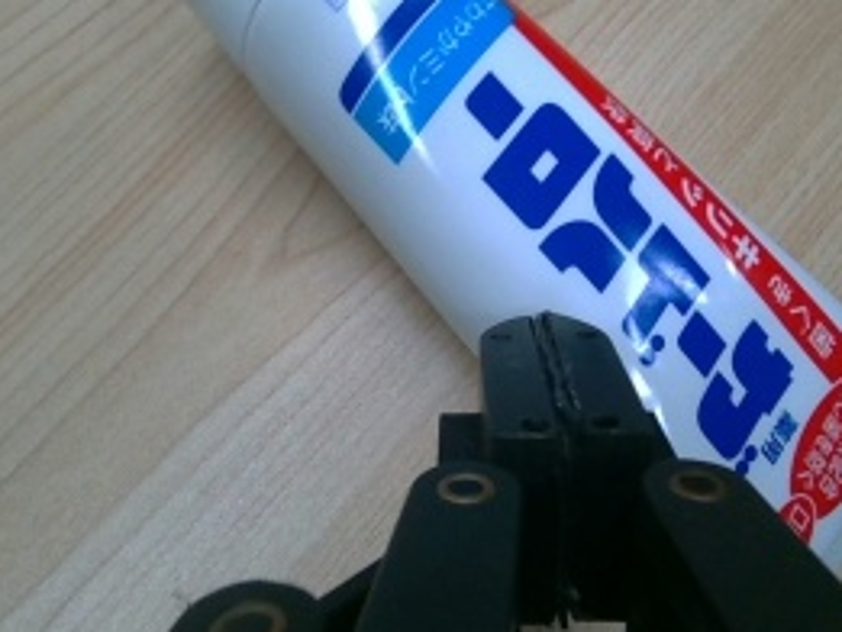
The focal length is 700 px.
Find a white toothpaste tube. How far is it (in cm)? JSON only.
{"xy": [524, 195], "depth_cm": 10.9}
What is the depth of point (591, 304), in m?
0.096
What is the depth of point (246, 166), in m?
0.135
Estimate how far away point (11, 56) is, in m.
0.139
